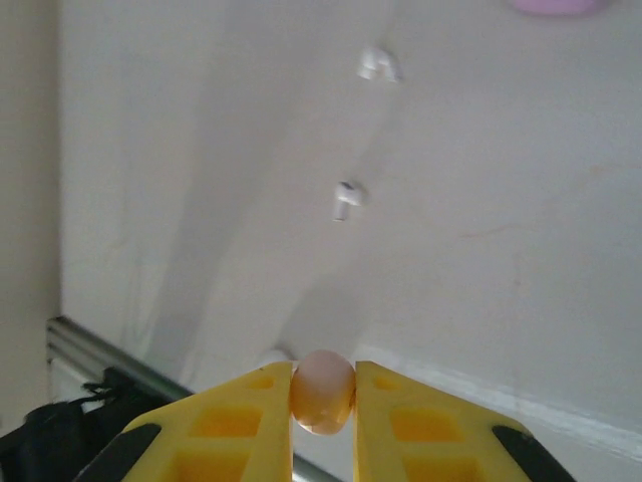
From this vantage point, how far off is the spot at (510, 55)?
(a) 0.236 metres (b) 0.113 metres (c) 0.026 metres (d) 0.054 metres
a
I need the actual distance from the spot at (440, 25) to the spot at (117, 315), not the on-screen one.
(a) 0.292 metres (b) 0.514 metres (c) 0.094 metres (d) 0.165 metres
b
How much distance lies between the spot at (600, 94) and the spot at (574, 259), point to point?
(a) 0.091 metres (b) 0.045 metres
a
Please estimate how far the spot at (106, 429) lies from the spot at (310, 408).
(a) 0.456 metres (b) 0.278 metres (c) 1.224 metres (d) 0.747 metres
a
